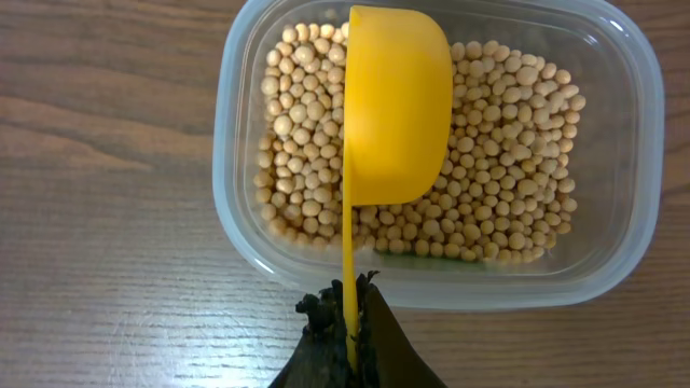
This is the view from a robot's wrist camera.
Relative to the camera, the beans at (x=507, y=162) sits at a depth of fifteen centimetres.
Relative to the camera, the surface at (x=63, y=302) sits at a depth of eighteen centimetres.
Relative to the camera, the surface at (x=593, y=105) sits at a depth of fifteen centimetres.
